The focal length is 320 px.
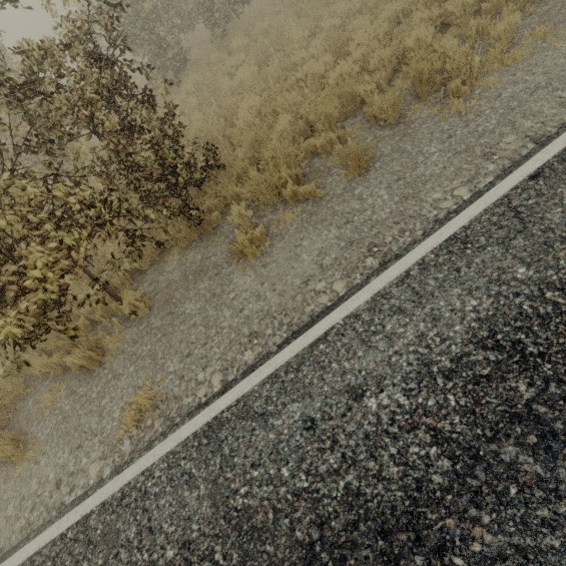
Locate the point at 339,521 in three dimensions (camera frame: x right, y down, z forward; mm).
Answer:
(453, 1943, 2564)

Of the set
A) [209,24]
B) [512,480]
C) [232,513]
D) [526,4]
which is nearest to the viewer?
[512,480]

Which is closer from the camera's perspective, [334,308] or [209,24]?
[334,308]

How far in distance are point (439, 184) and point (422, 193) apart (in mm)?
244

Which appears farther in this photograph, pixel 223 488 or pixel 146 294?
pixel 146 294

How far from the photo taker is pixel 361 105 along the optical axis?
6.47 metres

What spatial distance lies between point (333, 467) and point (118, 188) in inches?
196

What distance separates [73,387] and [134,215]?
3.03 meters

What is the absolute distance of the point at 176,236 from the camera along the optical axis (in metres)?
6.11

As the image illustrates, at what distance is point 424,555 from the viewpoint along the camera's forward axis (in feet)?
7.37

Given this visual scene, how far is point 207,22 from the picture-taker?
11425 mm

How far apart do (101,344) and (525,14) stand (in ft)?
30.7

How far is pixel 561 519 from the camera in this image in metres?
2.09

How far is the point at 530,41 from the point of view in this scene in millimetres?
5319

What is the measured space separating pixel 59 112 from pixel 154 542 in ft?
17.0

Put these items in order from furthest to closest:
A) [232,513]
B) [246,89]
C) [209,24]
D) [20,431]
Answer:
1. [209,24]
2. [246,89]
3. [20,431]
4. [232,513]

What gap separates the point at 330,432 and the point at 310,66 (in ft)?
27.4

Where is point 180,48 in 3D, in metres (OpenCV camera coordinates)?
(-3.40, -7.74, 10.76)

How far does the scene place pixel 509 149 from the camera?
4284 millimetres

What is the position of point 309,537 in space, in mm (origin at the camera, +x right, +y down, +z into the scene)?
(211, 2095, 2582)

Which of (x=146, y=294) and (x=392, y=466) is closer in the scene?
(x=392, y=466)

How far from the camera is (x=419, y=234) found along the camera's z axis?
407cm

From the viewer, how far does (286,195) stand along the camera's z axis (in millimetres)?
5243
